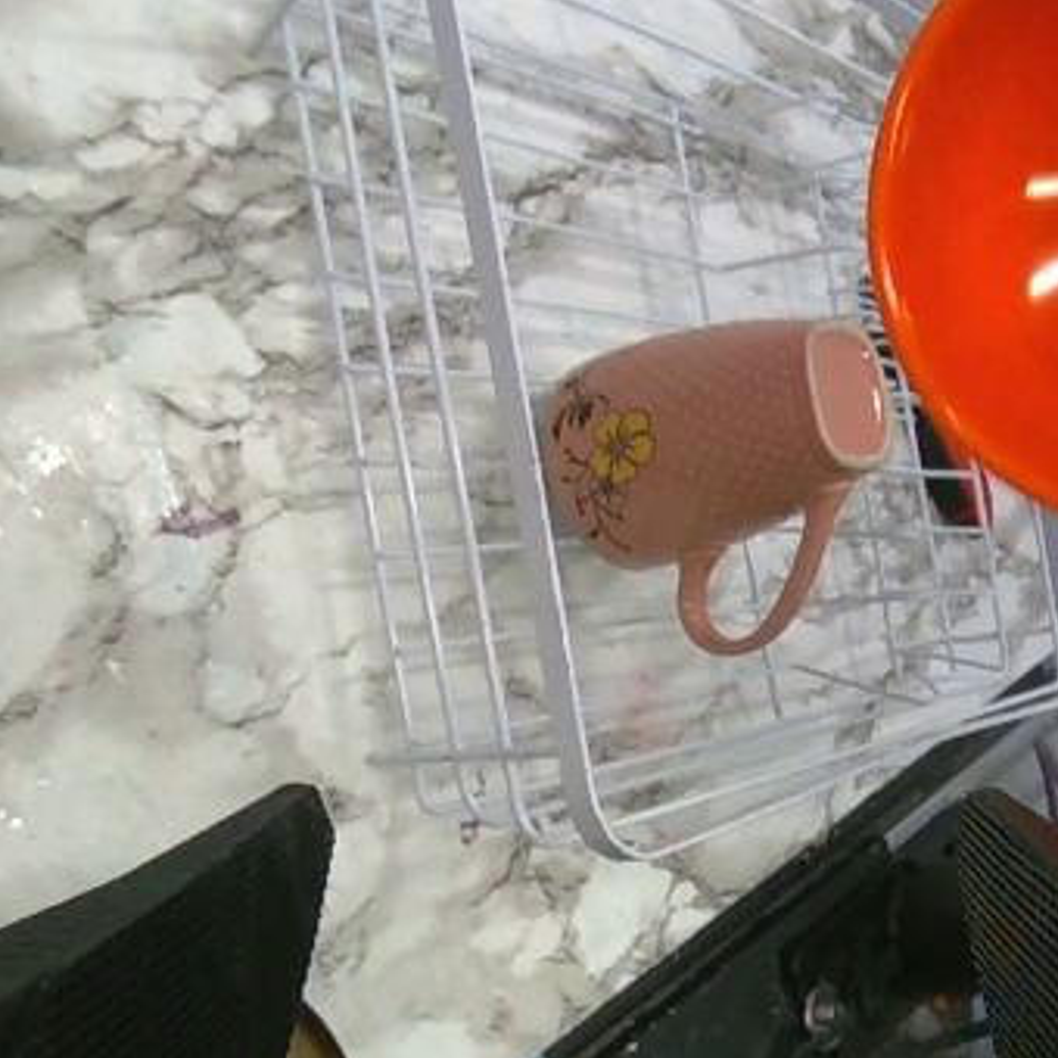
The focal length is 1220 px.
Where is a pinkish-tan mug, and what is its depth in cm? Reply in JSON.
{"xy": [689, 440], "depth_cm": 40.0}
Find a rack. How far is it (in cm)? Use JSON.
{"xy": [592, 116], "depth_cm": 52.5}
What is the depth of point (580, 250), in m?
0.51
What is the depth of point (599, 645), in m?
0.48
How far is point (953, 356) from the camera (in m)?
0.22
